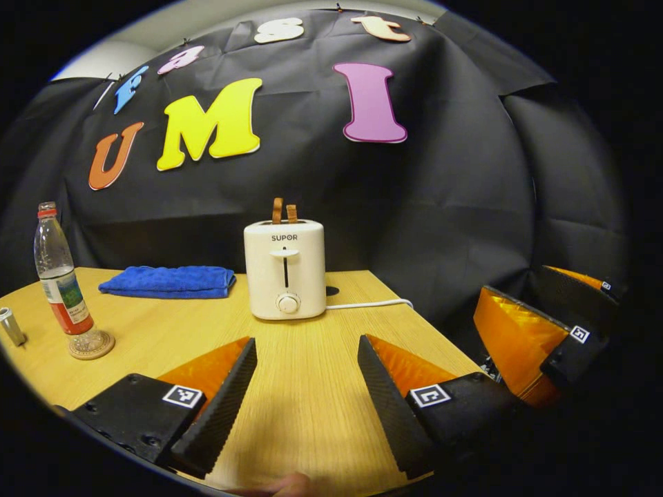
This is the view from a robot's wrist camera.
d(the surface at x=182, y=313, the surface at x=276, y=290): 18.0 cm
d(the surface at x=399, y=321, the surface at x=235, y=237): 40.5 cm
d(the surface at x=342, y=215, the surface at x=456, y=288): 35.5 cm
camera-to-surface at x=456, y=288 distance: 49.0 cm
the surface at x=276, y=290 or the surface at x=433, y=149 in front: the surface at x=276, y=290
